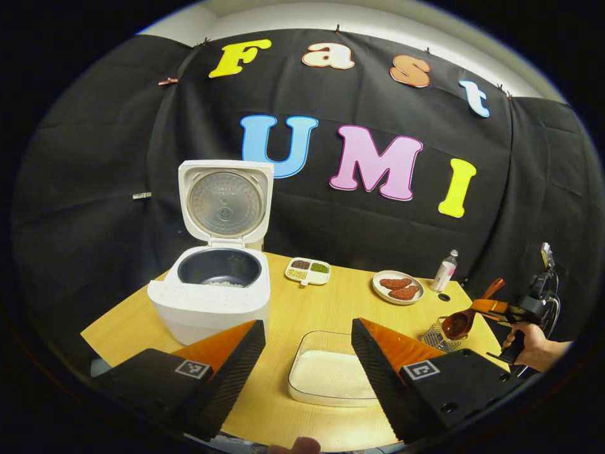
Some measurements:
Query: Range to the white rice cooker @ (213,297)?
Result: about 299 millimetres
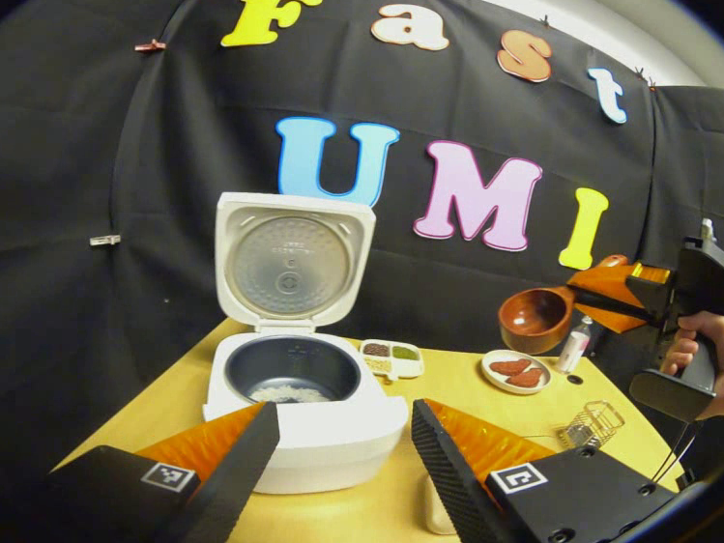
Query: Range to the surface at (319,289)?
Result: about 512 millimetres
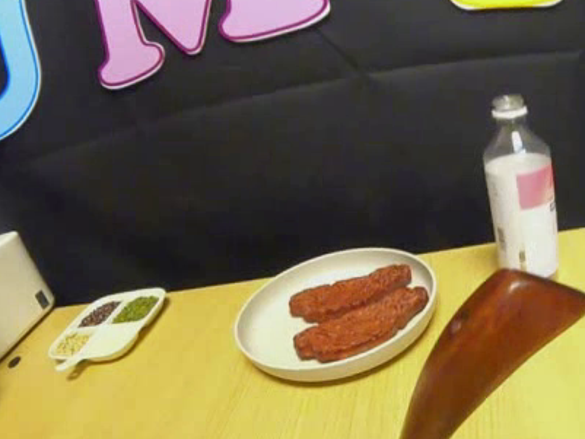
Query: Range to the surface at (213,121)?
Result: about 634 millimetres
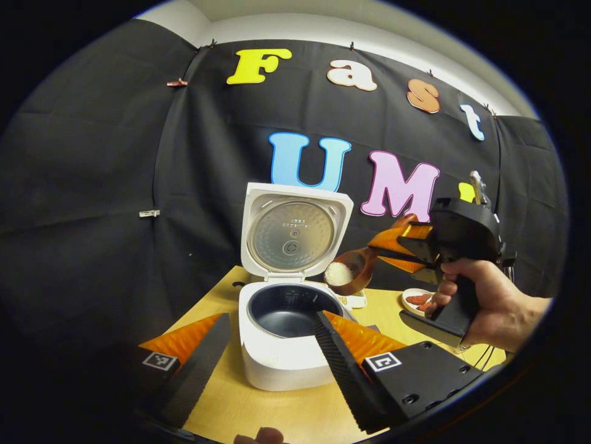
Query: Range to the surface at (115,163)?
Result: about 445 millimetres
